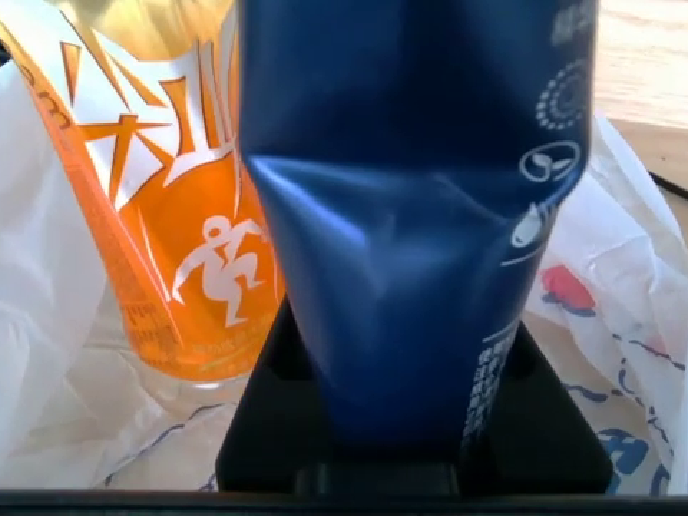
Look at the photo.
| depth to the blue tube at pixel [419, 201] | 50 millimetres |
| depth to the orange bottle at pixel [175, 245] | 133 millimetres |
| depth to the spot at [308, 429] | 73 millimetres |
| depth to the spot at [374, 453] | 70 millimetres |
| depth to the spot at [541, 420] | 73 millimetres |
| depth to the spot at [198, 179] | 124 millimetres |
